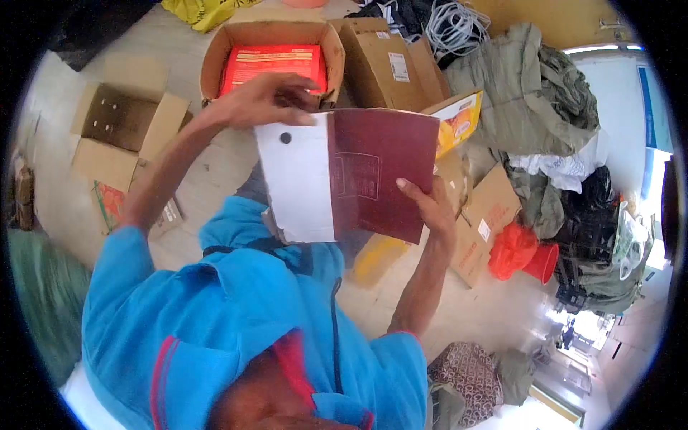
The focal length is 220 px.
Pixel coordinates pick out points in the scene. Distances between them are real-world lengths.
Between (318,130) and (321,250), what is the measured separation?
0.274m

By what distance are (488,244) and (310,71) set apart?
1156 millimetres

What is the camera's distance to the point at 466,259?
97.0 cm

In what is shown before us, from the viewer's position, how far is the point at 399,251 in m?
0.785

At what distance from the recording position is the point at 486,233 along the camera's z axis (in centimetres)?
99.6

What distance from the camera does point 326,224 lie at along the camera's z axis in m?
0.402

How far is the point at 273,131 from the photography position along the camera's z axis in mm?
305

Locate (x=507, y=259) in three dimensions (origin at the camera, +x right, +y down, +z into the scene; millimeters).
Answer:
(964, 288, 1007)

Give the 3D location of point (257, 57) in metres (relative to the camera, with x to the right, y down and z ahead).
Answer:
(-0.247, -0.438, 0.487)

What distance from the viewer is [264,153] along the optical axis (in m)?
0.322

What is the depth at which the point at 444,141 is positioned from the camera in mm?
676

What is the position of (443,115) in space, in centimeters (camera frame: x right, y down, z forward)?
(29.6, -27.9, 56.1)

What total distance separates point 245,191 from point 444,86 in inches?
29.86

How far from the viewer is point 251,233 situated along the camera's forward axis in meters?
0.395

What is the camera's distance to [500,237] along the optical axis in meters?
0.999

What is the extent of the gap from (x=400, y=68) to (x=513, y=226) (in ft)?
3.367
